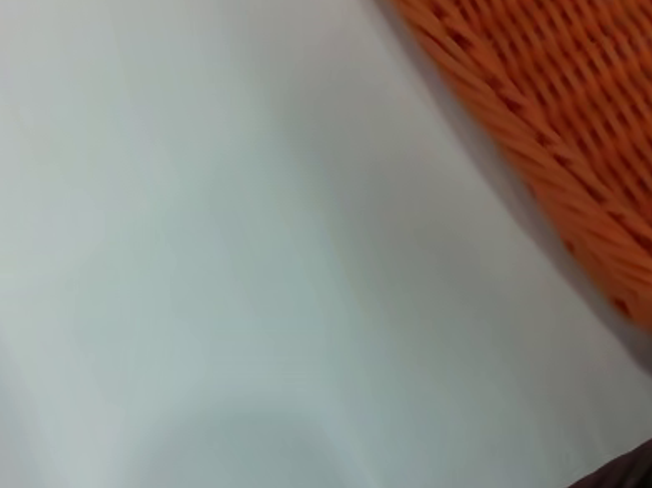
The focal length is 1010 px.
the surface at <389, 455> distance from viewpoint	31.7 centimeters.
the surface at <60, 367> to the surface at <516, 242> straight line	15.9 centimeters.
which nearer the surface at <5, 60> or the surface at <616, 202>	The surface at <616, 202>.
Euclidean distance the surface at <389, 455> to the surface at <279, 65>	15.3 centimeters.
